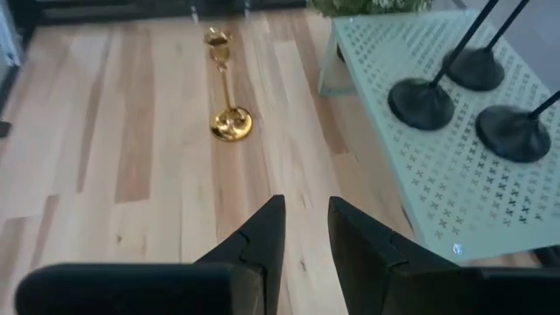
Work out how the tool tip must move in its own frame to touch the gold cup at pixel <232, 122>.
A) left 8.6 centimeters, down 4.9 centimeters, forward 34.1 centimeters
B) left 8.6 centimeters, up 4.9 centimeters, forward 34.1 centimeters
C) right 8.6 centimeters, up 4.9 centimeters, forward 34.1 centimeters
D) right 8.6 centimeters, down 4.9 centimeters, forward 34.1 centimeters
A) left 8.6 centimeters, down 4.9 centimeters, forward 34.1 centimeters
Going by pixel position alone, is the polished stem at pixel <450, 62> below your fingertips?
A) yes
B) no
B) no
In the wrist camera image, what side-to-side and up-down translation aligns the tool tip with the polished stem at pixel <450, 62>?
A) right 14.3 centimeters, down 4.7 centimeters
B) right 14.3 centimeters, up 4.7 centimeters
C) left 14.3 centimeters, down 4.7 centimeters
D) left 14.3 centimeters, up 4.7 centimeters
B) right 14.3 centimeters, up 4.7 centimeters
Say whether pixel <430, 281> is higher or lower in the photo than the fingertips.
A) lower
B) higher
A) lower
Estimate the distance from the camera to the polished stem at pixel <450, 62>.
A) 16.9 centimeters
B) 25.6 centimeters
B) 25.6 centimeters
